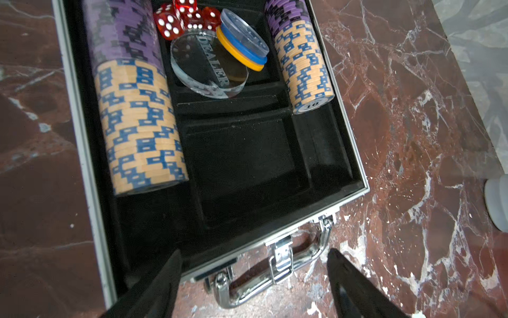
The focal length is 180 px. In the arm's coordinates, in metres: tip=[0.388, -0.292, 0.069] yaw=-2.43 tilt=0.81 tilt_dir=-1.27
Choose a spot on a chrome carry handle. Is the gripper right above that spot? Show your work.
Chrome carry handle: at (221, 289)
Where the gripper would land: (242, 251)
Offset right in the image ≈ -0.006 m
Offset up in the image ≈ -0.027 m
Image right, in the arm's axes = (cos(yaw), sin(yaw)) = (cos(-2.43), sin(-2.43)) = (-0.757, -0.653)
Image up, in the arm's axes = (-sin(yaw), cos(yaw)) = (0.653, -0.757)
Move = offset right × image right + offset up × image up = -0.006 × (-0.757, -0.653) + (-0.027) × (0.653, -0.757) = (-0.013, 0.024) m
Goal = tip + move = (0.388, -0.292) + (-0.013, 0.024) = (0.375, -0.268) m
Length of the move = √((-0.013)² + 0.024²) = 0.027 m
Lined up (within 0.02 m)? 0.027 ≥ 0.02, so no
